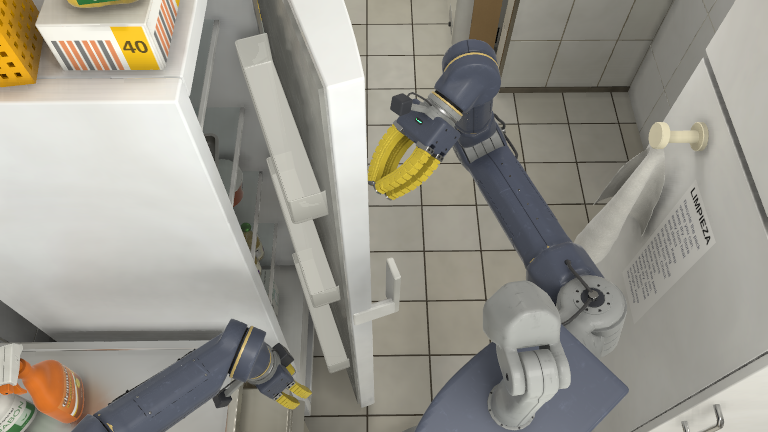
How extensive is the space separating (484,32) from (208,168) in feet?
7.553

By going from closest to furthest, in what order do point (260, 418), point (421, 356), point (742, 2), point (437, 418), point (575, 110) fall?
point (437, 418), point (742, 2), point (260, 418), point (421, 356), point (575, 110)

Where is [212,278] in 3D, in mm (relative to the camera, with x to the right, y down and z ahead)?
(-325, 118, 1186)

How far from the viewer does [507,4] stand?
105.33 inches

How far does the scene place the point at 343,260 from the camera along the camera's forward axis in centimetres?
119.9

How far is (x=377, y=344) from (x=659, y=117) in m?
1.523

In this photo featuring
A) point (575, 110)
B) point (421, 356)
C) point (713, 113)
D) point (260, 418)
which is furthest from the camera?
point (575, 110)

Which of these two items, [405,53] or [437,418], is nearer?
[437,418]

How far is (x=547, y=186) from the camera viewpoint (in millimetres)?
2714

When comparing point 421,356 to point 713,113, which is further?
point 421,356

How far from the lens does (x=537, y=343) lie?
2.472ft

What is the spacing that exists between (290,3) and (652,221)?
2.937 feet

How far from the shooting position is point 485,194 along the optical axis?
1238 millimetres

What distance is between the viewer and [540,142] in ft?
9.295

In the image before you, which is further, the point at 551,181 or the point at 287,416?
the point at 551,181

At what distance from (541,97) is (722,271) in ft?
6.646

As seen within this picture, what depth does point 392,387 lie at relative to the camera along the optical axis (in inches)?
89.56

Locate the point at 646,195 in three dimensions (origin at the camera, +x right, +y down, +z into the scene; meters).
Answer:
(0.546, -0.043, 1.301)

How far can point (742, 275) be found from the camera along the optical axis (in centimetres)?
99.9

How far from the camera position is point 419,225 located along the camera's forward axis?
261.4 centimetres

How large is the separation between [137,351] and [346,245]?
1.961 ft

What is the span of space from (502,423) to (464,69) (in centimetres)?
52.0

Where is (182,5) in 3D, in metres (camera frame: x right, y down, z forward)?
(-0.267, -0.279, 0.831)
